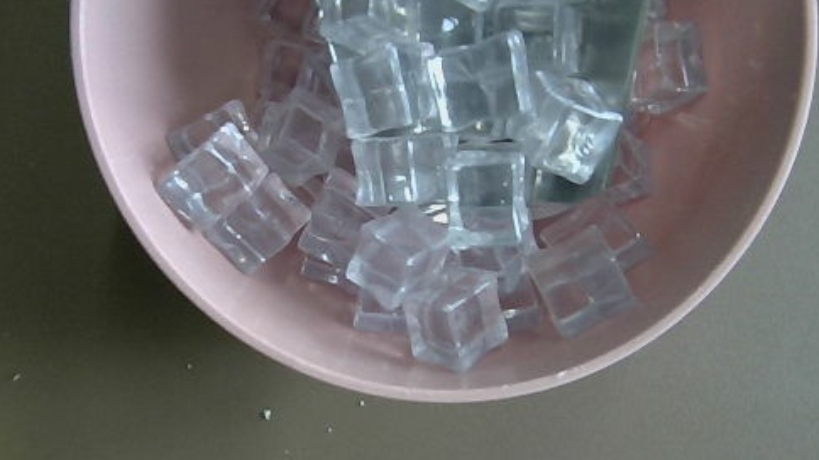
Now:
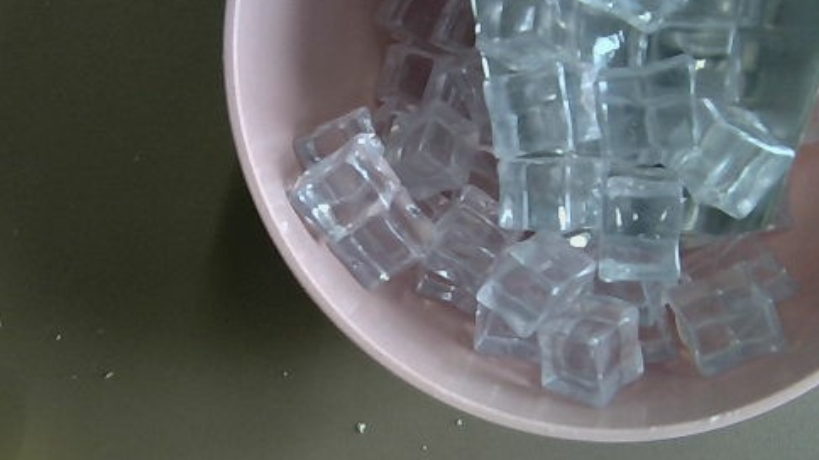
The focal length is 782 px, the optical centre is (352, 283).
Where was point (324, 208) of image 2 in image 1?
[196, 198]
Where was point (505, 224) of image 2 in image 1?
[361, 201]
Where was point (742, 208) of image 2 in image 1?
[582, 174]
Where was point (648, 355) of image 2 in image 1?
[518, 322]
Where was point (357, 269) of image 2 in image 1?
[235, 256]
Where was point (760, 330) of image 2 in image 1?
[617, 289]
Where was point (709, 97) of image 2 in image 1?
[542, 70]
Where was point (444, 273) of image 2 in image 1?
[323, 256]
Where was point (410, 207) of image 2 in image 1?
[283, 193]
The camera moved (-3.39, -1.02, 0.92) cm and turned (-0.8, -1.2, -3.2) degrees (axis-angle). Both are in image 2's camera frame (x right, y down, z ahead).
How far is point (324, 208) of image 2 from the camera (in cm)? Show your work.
Same point in image 1: (196, 198)
Lens distortion: small
With the camera's turn undone = (196, 198) rotated by (0.8, 1.2, 3.2) degrees = (218, 179)
Shift in x = 218 - 324 = -106 px
Pixels from centre = 218 - 352 = -134 px
Depth = (focal length * move right - pixels from centre * move ahead) / shift = (782 * (-3.39) - (-134) * 0.92) / (-106) = (-2650.98 - (-123.28)) / (-106) = -2527.7 / (-106) = 23.8 cm
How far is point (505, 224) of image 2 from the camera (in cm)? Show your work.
Same point in image 1: (361, 201)
Lens distortion: small
With the camera's turn undone = (361, 201) rotated by (0.8, 1.2, 3.2) degrees = (382, 191)
Shift in x = 382 - 505 = -123 px
Pixels from centre = 382 - 352 = 30 px
Depth = (focal length * move right - pixels from centre * move ahead) / shift = (782 * (-3.39) - 30 * 0.92) / (-123) = (-2650.98 - 27.6) / (-123) = -2678.58 / (-123) = 21.8 cm
